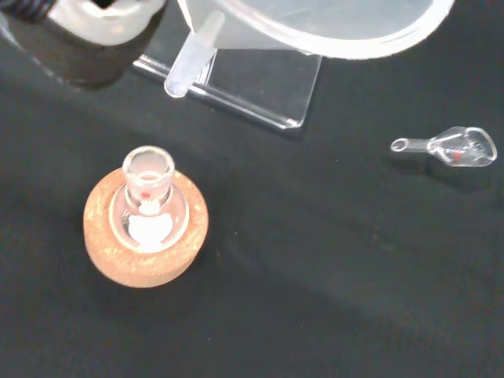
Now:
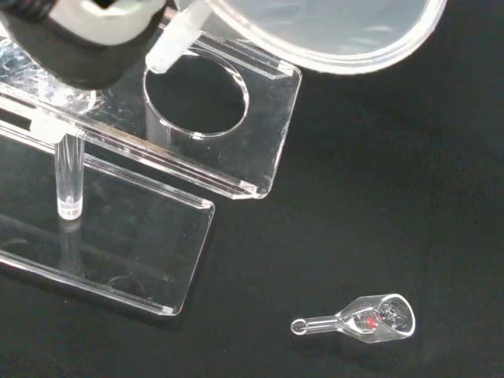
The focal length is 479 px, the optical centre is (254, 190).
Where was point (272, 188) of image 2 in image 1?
hidden
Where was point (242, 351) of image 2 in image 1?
[350, 162]
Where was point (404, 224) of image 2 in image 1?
[480, 86]
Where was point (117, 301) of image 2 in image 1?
[250, 113]
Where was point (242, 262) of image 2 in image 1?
[345, 98]
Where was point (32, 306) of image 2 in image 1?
[187, 109]
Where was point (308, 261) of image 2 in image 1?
[400, 104]
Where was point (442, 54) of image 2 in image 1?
out of view
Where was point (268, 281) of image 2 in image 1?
[367, 115]
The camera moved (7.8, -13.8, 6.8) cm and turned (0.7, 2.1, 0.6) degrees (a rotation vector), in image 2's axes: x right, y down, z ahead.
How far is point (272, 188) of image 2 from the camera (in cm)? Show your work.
Match in image 1: hidden, so can't triangulate
Estimated depth ≈ 42.4 cm
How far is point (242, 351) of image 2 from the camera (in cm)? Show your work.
Match in image 1: (350, 162)
Lens distortion: small
Without the rotation = (350, 162) rotated by (-0.7, -2.1, -0.6) degrees = (332, 167)
Disparity in y = 167 - 351 = -184 px
Pixels from centre = 167 - 190 = -23 px
Depth = (focal length * move down - pixels from centre * move ahead) / disparity = (479 * (-13.8) - (-23) * 6.8) / (-184) = (-6610.2 - (-156.4)) / (-184) = -6453.8 / (-184) = 35.1 cm
